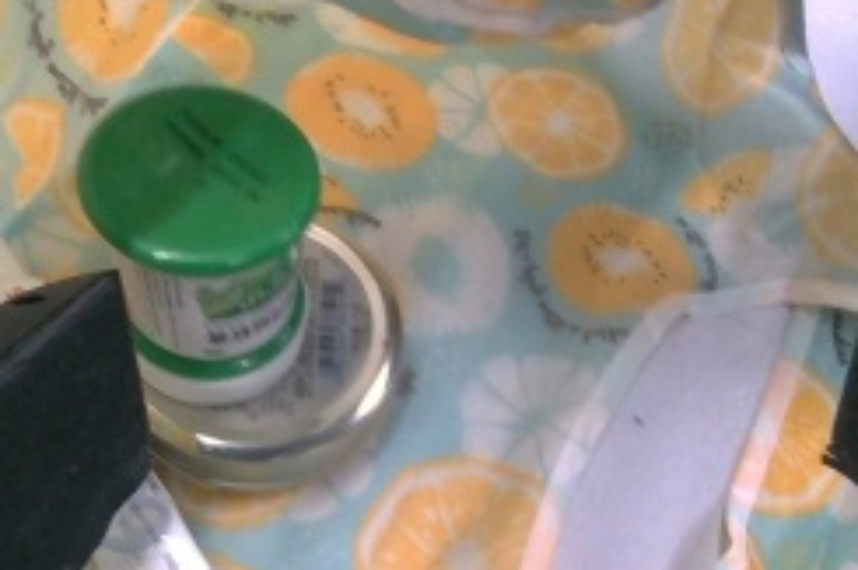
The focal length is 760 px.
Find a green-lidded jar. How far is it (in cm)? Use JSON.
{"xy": [197, 169], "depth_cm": 13.0}
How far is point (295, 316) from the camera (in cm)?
16.1
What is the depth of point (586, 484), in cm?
20.3
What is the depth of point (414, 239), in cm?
22.6
